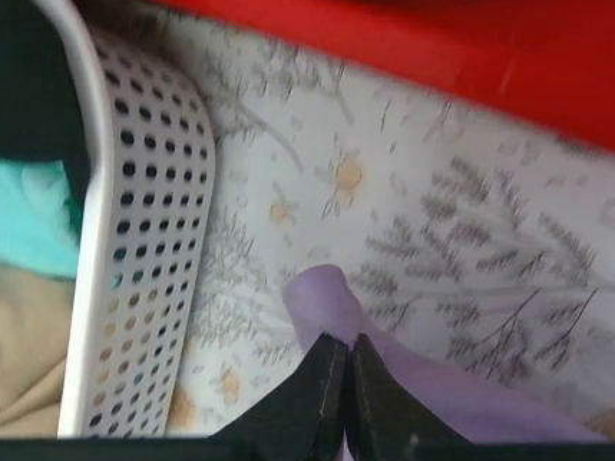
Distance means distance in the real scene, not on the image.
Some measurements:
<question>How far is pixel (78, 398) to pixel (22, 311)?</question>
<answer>Approximately 4.3 cm.</answer>
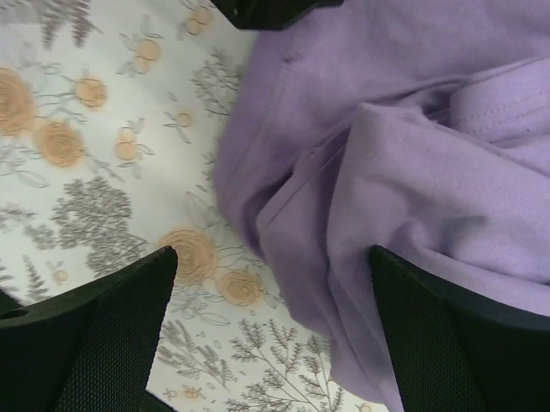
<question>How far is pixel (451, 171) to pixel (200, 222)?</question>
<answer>Approximately 14.9 cm.</answer>
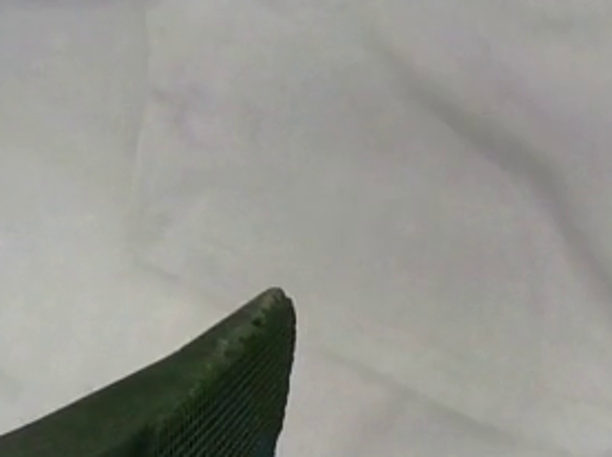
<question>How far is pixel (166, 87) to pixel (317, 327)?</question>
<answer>Approximately 9.8 cm.</answer>
